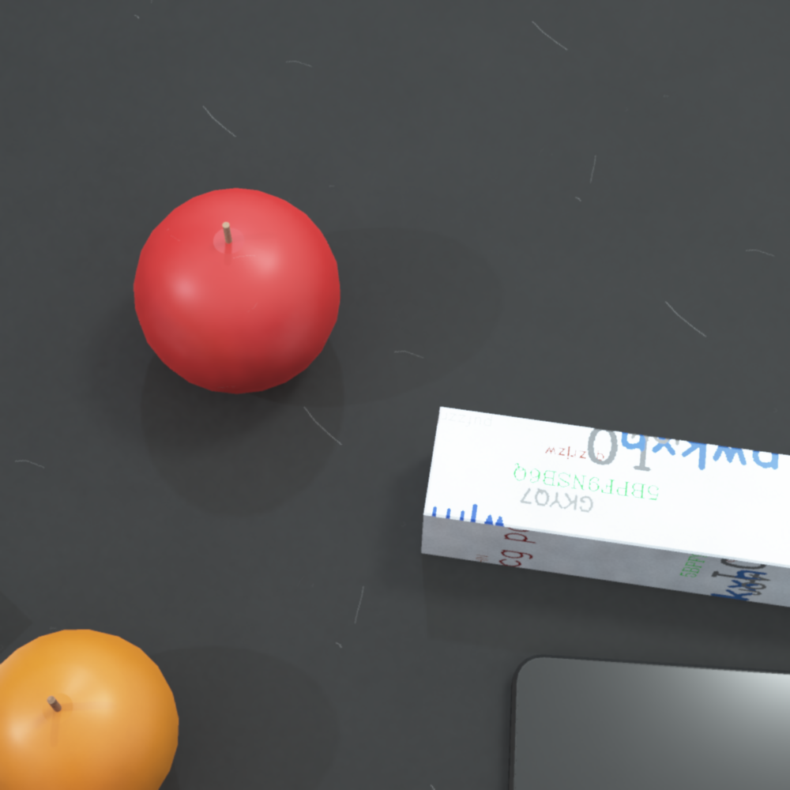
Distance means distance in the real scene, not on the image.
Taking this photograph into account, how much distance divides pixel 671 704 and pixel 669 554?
0.173 ft

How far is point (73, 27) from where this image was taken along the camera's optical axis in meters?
0.65

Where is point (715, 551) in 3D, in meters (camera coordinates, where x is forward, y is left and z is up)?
(0.498, -0.110, -0.054)

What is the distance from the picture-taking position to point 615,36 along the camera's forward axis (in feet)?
2.13

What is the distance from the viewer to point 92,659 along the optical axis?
463mm

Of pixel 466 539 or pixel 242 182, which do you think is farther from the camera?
pixel 242 182

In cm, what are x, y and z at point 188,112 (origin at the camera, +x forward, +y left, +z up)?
(62.9, 9.0, 12.3)

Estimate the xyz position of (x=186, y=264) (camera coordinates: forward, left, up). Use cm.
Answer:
(51.4, 7.4, 4.6)

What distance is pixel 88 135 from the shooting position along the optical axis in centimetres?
62.3

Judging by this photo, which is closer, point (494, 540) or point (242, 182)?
point (494, 540)

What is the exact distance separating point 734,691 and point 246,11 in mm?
365

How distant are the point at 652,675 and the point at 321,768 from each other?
0.397 feet

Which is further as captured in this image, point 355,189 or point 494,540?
point 355,189

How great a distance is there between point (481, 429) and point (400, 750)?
116mm

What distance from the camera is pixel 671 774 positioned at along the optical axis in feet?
1.63

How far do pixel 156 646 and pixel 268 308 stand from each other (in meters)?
0.13

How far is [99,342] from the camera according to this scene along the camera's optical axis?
1.897 feet

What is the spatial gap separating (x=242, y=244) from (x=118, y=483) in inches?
4.21

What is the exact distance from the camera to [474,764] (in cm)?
50.5

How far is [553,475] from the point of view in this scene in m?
0.51

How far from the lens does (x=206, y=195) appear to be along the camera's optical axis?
537 mm
